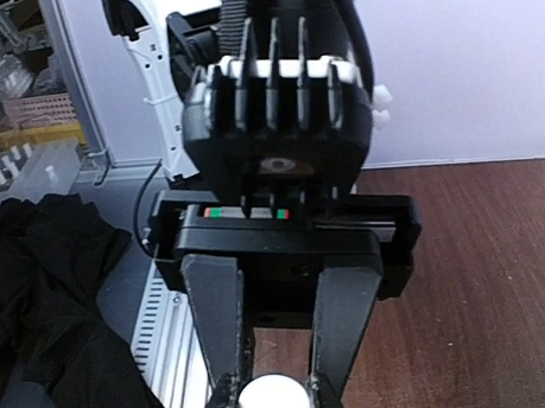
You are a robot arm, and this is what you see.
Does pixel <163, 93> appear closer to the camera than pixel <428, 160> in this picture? Yes.
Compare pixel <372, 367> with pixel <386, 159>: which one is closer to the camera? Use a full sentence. In this photo, of pixel <372, 367> and pixel <386, 159>, the one closer to the camera is pixel <372, 367>.
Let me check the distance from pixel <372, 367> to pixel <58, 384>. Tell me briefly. The distance separating pixel <372, 367> and pixel <58, 384> is roughly 38.1 cm.
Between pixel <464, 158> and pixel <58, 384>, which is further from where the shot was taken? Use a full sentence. Of the pair pixel <58, 384> and pixel <464, 158>, the one farther out is pixel <464, 158>.
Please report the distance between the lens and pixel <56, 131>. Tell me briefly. The image puts pixel <56, 131> at a depth of 80.5 cm.
